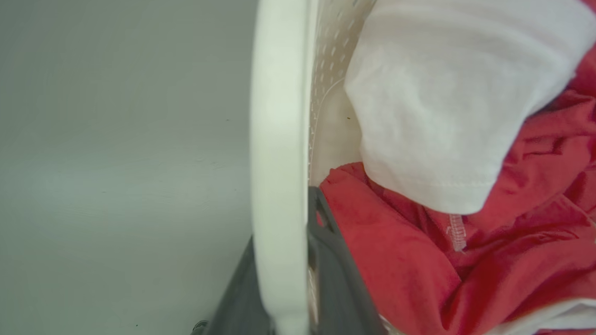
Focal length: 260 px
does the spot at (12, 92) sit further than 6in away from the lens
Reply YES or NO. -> YES
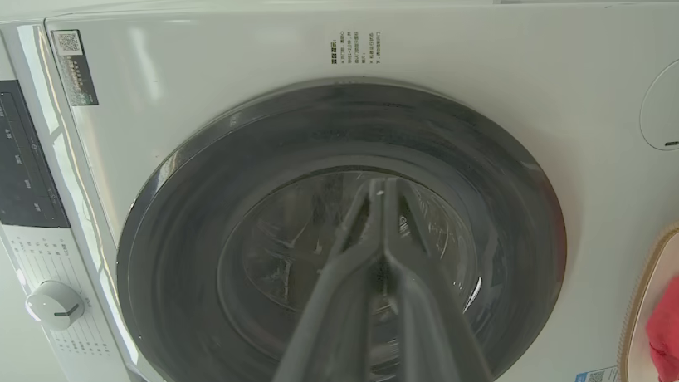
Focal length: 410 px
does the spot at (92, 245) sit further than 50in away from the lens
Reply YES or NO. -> NO
